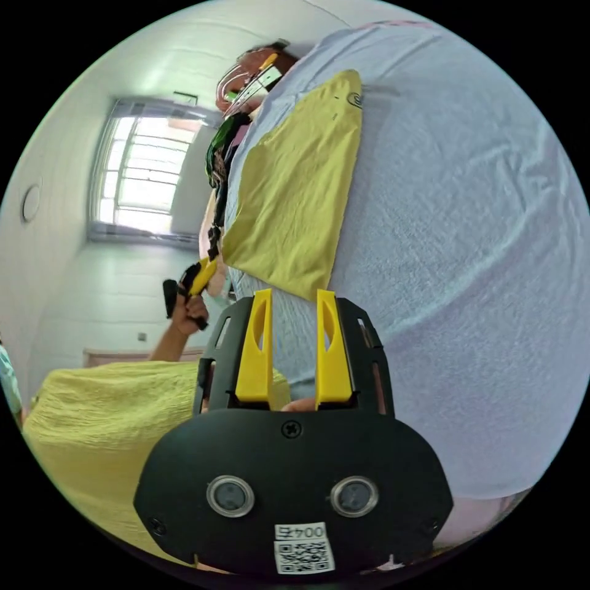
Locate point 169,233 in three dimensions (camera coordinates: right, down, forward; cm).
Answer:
(-293.6, -153.4, 314.9)

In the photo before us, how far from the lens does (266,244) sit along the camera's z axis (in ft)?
1.142

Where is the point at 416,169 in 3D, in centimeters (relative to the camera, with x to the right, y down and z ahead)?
(13.7, -14.9, 13.3)

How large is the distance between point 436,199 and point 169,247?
456.5 centimetres

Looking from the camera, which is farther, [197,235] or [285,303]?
[197,235]

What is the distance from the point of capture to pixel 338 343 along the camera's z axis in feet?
0.267

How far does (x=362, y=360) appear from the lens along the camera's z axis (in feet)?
0.240

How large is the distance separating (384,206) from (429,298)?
118mm

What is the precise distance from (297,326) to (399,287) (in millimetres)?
173

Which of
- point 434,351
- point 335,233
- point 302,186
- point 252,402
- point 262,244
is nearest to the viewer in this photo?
point 252,402

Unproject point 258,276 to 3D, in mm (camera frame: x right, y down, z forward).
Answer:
(-82, -50, 361)

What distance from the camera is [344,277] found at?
21.7 cm

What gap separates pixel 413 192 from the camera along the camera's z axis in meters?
0.143

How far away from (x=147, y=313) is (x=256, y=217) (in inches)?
109.99

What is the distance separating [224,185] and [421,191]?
6.098 feet

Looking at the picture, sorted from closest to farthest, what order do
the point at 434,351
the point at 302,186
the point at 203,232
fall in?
the point at 434,351
the point at 302,186
the point at 203,232

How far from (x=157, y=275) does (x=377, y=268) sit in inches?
145.22

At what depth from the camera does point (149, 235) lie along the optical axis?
287.2cm

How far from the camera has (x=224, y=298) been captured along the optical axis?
7.199 feet

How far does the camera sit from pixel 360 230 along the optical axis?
0.200m

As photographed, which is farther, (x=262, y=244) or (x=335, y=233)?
(x=262, y=244)

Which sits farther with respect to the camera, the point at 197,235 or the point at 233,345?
the point at 197,235

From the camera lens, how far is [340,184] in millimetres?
203
